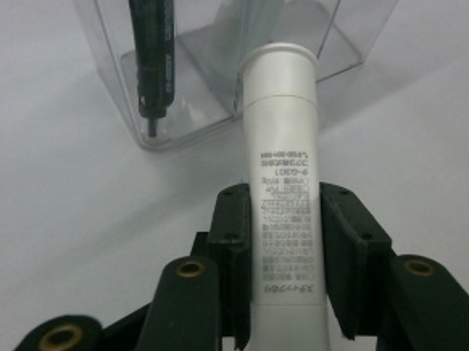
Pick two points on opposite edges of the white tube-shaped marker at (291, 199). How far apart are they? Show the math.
Actual size ≈ 1.6 cm
Endpoints: (251, 201), (319, 198)
Apparent size = √((319 - 251)² + (201 - 198)²) = 68 px
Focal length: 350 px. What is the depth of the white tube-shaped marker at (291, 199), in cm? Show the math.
Depth = focal length × actual size / apparent size = 350 × 1.6 / 68 = 8.2 cm
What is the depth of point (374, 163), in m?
0.159
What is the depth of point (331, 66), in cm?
17.0
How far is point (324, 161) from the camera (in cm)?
15.7
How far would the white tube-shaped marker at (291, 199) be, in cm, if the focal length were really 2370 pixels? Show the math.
Depth = focal length × actual size / apparent size = 2370 × 1.6 / 68 = 55.8 cm
